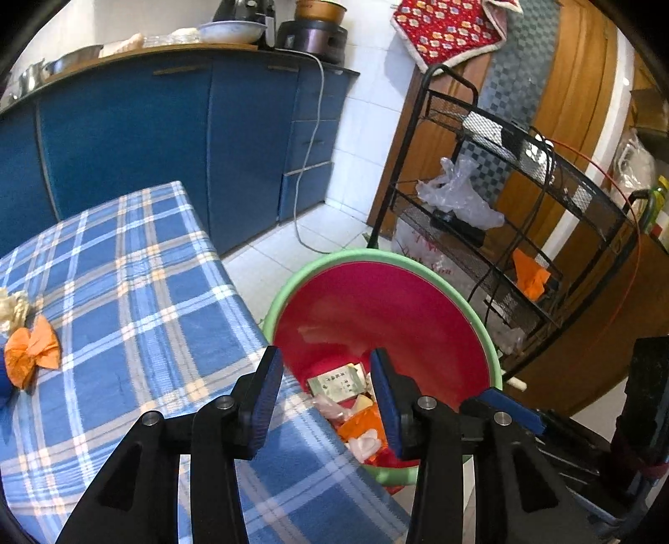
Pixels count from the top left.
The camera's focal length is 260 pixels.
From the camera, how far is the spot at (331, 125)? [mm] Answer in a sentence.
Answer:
In camera coordinates, the spot at (331, 125) has a depth of 1084 millimetres.
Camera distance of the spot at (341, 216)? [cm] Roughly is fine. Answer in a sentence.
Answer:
In this image, the depth of the spot at (341, 216) is roughly 145 centimetres.
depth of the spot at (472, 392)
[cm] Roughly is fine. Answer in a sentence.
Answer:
From where the picture was taken, the spot at (472, 392) is about 25 centimetres away.
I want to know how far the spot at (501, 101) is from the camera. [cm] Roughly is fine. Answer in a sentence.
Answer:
From the lens, the spot at (501, 101) is about 68 centimetres away.
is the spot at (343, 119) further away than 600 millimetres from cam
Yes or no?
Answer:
yes
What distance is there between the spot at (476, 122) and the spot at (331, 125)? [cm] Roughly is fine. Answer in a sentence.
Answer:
The 3D distance between the spot at (476, 122) and the spot at (331, 125) comes to 92 centimetres.
